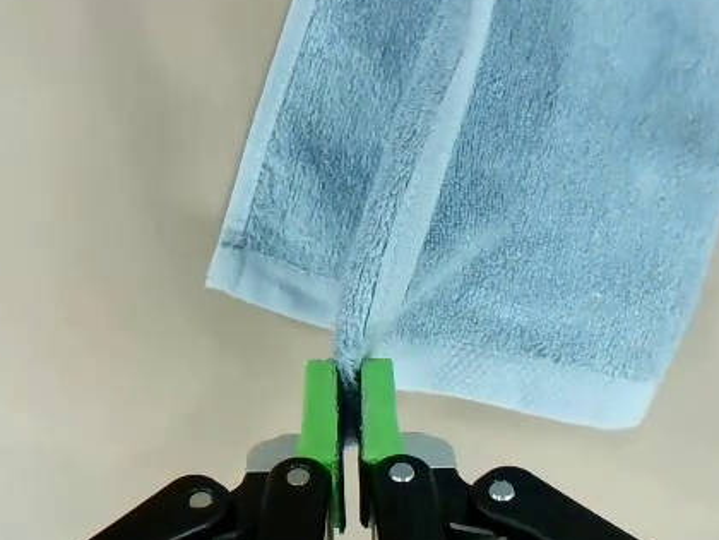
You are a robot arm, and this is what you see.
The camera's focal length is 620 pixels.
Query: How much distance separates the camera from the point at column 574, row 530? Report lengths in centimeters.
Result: 9.0
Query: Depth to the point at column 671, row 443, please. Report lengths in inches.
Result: 9.4
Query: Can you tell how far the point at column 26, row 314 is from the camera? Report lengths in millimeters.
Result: 214
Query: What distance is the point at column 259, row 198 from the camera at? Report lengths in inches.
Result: 8.1
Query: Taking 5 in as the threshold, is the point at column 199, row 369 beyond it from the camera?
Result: yes
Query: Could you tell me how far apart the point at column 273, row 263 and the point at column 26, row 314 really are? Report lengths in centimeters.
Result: 10.0
